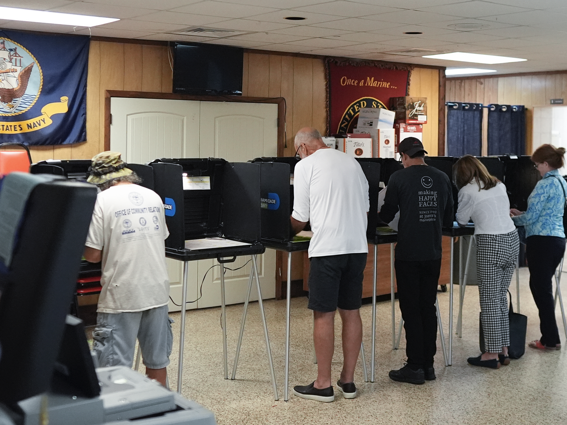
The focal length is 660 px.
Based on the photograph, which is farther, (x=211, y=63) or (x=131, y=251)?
(x=211, y=63)

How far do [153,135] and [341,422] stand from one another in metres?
3.30

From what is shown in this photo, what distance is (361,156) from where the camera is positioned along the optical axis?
6736 millimetres

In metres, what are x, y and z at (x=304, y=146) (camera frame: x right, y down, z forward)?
(0.12, -0.39, 3.90)

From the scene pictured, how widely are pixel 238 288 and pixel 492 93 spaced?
5.13 metres

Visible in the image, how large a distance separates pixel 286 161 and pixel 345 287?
114cm

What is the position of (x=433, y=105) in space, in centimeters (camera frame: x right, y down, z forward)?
(178, -127, 785)

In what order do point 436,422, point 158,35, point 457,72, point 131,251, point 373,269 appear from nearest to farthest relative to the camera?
point 131,251, point 436,422, point 373,269, point 158,35, point 457,72

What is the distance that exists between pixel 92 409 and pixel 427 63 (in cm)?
712

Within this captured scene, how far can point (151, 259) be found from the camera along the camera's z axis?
9.67 ft

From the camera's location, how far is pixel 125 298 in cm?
291

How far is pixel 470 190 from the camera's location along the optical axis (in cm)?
437

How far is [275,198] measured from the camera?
12.8 ft

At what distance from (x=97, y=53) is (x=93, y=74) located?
0.18 m

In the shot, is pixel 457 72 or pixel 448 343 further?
pixel 457 72

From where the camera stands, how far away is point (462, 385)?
4146mm

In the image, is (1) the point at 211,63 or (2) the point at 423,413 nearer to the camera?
(2) the point at 423,413

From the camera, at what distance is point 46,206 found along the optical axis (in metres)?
0.78

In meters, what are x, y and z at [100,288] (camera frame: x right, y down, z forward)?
(-1.29, 0.54, 4.65)

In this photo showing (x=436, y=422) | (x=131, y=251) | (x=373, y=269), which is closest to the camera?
(x=131, y=251)

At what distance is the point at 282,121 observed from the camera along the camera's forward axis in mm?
6594

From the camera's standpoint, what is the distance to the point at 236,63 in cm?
605

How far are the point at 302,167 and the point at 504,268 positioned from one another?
1.65 m
